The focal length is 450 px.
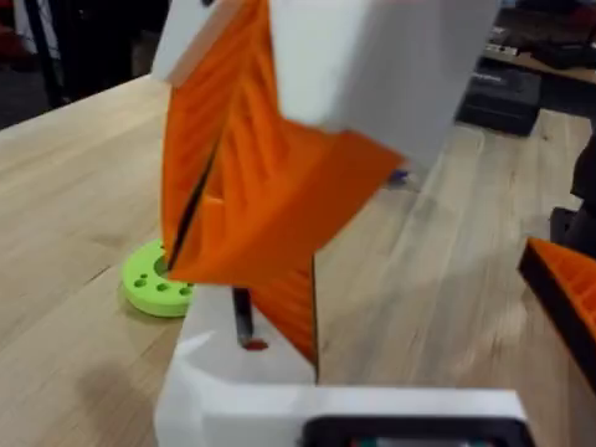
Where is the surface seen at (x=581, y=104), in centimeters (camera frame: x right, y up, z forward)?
(91.2, 38.1, 142.7)

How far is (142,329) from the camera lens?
36.4cm

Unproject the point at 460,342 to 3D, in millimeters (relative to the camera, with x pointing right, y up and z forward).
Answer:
(134, -98, 369)

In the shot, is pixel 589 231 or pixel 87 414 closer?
pixel 87 414

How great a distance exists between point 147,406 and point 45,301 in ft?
0.47

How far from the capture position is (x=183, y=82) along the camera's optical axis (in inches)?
4.45

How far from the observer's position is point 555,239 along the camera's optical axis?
48.2 centimetres

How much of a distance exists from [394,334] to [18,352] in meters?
0.29

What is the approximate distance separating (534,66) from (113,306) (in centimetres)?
151.4

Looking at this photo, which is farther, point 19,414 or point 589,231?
point 589,231

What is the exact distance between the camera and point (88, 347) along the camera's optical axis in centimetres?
34.6

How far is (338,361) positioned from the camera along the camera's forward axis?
34.6 centimetres

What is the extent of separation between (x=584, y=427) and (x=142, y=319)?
0.34 m

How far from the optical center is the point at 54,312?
37.3cm

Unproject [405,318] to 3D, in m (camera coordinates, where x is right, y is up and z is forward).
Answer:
(0.093, -0.082, 0.387)

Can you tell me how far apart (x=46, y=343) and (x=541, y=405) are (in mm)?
372

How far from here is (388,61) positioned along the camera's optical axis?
0.201 feet

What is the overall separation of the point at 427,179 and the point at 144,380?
1.389 feet

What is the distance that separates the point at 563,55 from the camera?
143.8 centimetres

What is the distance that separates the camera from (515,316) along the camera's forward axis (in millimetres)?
396
